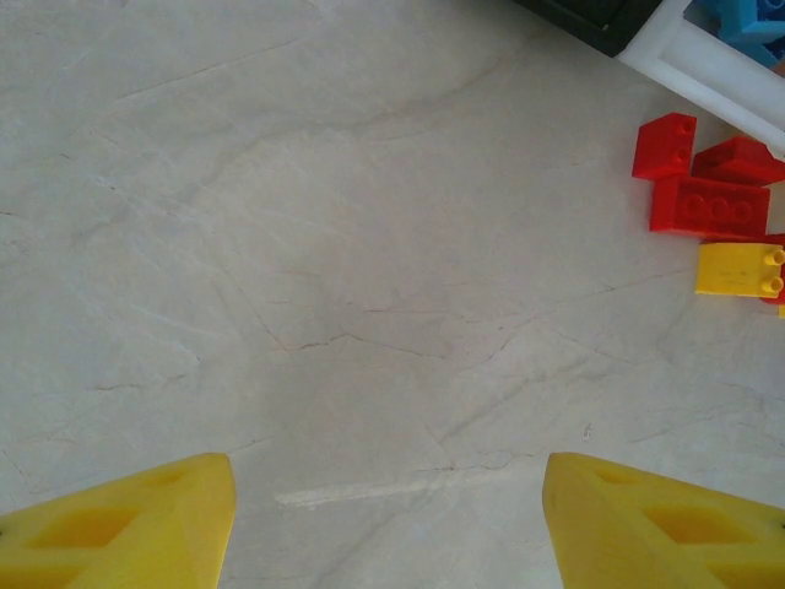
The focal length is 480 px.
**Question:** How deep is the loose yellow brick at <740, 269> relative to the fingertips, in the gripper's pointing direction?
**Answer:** about 19.6 cm

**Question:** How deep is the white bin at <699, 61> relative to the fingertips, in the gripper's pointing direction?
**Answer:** about 21.9 cm

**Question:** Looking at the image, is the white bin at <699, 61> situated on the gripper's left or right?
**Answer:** right

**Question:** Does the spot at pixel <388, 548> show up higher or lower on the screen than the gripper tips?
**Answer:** lower

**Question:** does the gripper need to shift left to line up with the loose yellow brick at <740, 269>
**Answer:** no

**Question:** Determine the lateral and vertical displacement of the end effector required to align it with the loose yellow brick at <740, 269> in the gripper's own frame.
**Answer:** 21.3 cm to the right / 3.9 cm down

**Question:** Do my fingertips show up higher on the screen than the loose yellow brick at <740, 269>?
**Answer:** no

